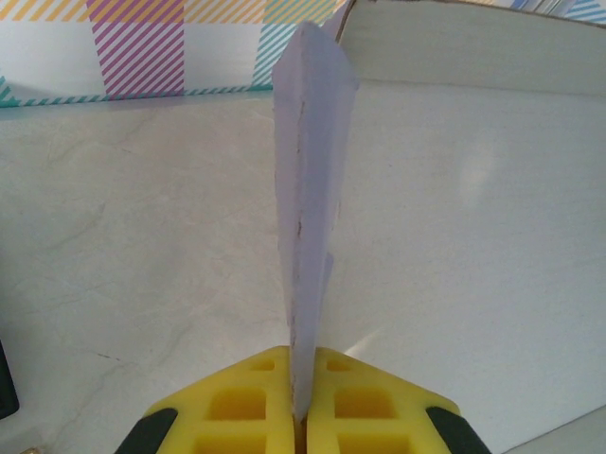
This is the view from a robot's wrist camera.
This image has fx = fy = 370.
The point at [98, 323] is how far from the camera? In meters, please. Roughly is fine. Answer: Approx. 0.30 meters.
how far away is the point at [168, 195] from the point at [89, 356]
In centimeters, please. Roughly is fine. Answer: Approx. 16 centimeters.
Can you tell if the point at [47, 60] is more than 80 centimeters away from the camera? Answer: No.
